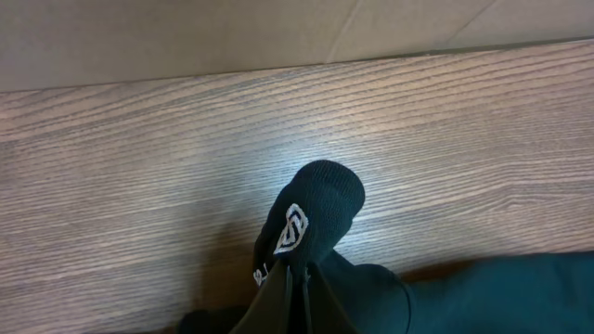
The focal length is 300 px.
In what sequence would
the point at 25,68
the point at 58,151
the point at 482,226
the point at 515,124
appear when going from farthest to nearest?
the point at 515,124 > the point at 482,226 > the point at 58,151 > the point at 25,68

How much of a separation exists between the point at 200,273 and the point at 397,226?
0.18 metres

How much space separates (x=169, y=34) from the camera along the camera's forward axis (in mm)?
215

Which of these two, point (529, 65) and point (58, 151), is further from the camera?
point (529, 65)

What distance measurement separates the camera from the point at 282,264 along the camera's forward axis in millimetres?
87

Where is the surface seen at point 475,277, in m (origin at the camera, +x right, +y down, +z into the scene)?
(0.164, 0.102, 0.275)

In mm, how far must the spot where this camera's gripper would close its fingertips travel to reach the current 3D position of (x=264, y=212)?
181

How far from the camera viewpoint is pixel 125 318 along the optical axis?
0.794ft

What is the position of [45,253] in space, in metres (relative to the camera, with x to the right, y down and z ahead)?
(-0.206, 0.070, 0.244)

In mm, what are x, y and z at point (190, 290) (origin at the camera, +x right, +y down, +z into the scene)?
(-90, 104, 253)

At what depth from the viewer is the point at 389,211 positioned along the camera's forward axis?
29.0 centimetres

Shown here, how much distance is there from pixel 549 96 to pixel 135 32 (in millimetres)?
424

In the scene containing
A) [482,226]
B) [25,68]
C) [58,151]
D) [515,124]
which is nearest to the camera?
[25,68]

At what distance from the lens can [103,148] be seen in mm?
266

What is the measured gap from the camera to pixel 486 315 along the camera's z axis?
0.27 metres

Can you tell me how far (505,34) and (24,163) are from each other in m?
0.49

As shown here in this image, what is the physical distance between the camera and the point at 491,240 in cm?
29.8

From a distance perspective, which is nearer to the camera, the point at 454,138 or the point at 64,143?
the point at 64,143

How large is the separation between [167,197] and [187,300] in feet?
0.29

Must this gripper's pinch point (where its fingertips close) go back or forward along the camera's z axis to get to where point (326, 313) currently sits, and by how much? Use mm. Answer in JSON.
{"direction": "back", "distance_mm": 34}

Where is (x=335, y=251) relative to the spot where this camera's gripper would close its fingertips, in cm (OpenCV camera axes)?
(3.5, 4.2, 17.8)

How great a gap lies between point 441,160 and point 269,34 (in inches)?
8.18

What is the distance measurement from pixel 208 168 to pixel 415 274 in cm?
21.6

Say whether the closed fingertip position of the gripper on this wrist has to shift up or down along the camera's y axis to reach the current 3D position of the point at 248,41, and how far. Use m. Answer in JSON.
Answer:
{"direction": "up", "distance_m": 0.136}

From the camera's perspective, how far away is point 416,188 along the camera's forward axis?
29.8 cm

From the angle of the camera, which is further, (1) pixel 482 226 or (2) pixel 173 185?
(1) pixel 482 226

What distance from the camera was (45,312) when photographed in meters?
0.24
